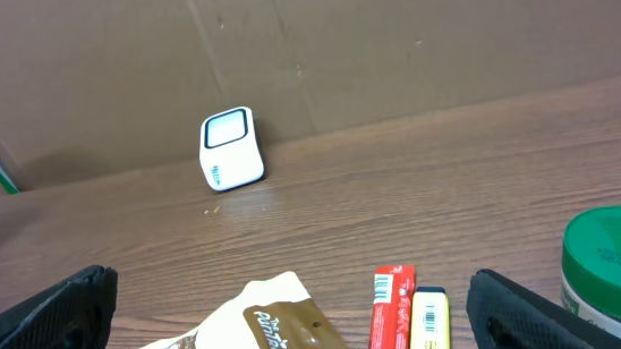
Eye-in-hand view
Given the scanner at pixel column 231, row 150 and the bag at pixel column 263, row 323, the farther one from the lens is the scanner.
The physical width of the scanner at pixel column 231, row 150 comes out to 9.0 cm.
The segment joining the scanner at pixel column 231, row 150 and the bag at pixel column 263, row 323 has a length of 29.4 cm.
